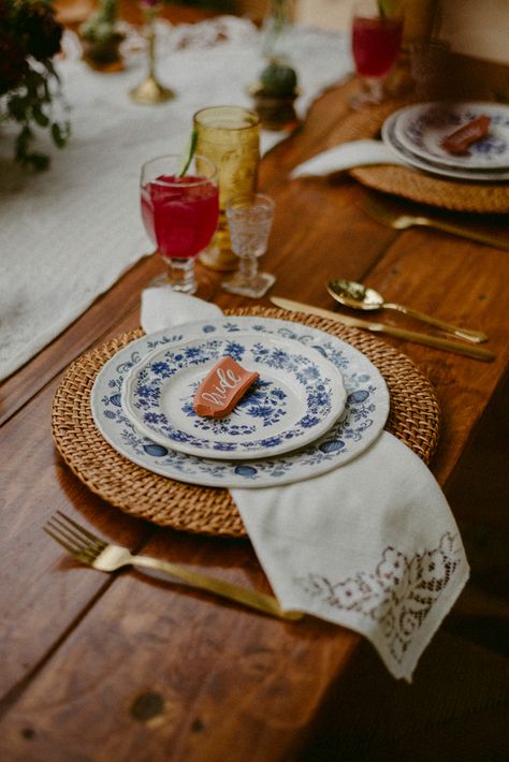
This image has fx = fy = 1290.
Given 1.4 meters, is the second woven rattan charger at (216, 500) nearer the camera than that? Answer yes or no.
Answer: Yes.
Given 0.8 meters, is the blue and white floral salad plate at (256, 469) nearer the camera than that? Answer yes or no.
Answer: No.
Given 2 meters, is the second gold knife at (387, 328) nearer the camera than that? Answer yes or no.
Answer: Yes.
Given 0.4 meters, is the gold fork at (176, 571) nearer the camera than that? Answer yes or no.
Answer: No.
